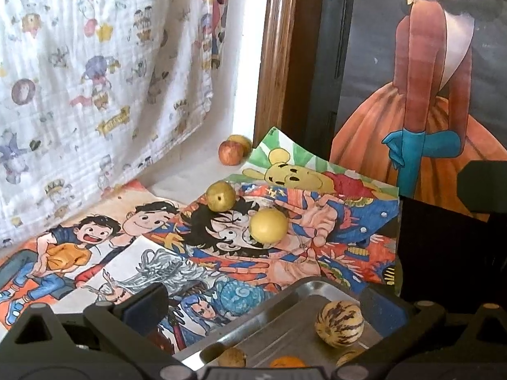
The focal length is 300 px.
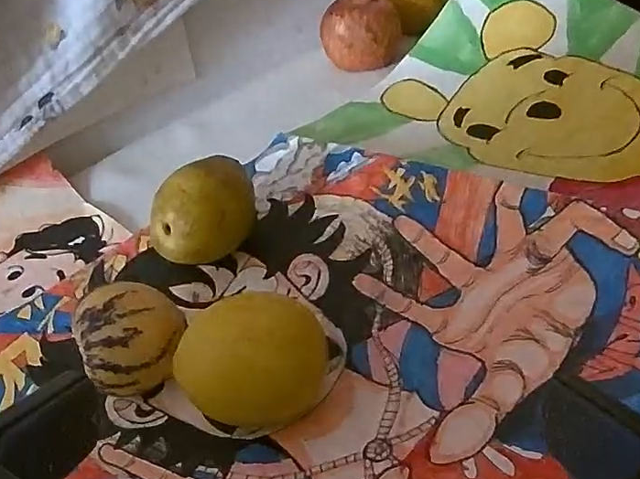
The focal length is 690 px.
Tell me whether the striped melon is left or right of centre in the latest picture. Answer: left
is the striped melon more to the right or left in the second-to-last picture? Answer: right
